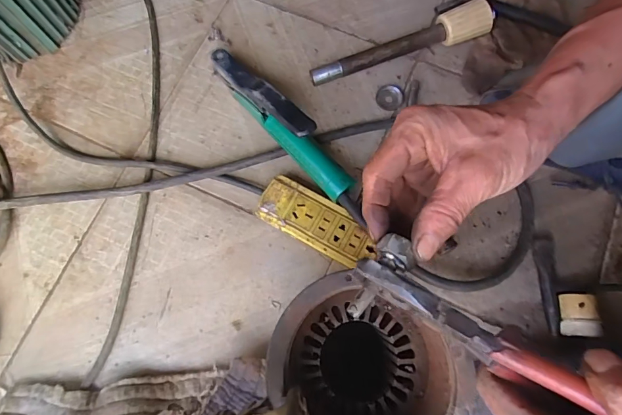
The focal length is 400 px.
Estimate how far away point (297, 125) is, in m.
0.47
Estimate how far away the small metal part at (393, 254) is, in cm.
24.8
